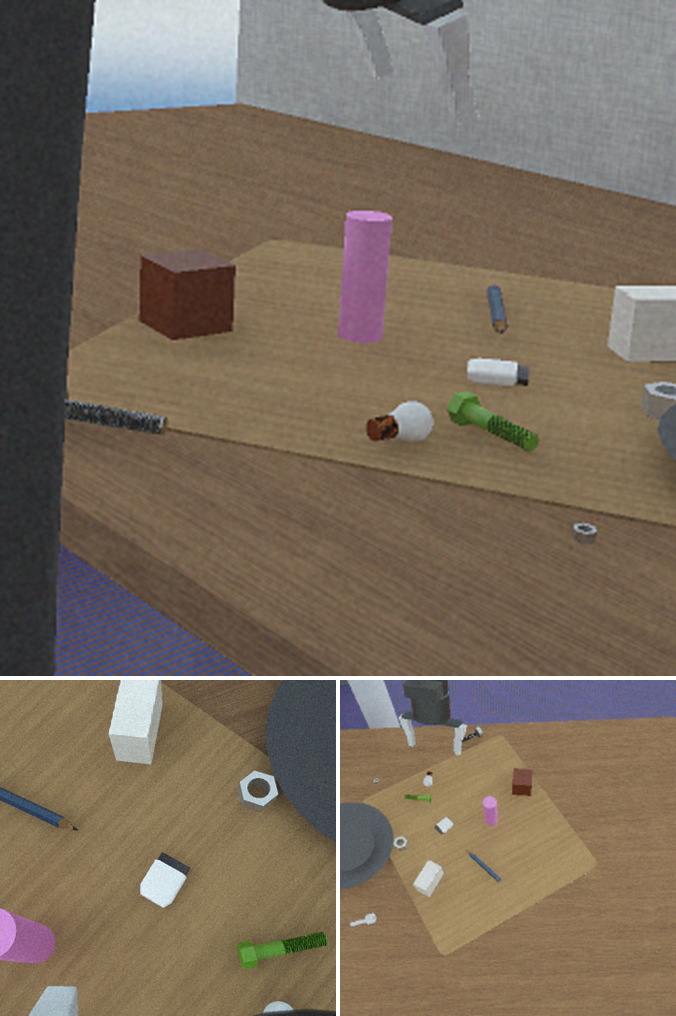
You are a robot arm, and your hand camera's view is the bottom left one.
Prompt: what is distance between the bolt at (277,948) and the pencil at (21,803)
Use centimeters.
Response: 21.9

Prompt: How far is the pencil at (21,803) from me, looking through this camera, in centimeters?
Response: 32.5

Prompt: How far away from the viewer does the block at (136,720) sit, in centimeters?
Response: 30.8

Prompt: Which of the bolt at (277,948) and the cylinder at (9,938) is the camera farther from?
Response: bolt

